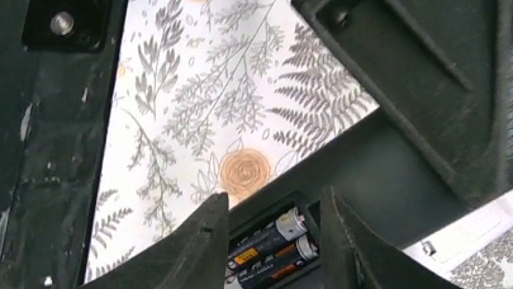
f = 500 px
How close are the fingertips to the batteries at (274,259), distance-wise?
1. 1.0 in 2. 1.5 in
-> 2. 1.5 in
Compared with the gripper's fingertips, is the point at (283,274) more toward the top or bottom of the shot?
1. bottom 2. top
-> 1. bottom
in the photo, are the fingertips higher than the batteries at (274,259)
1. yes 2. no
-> 1. yes
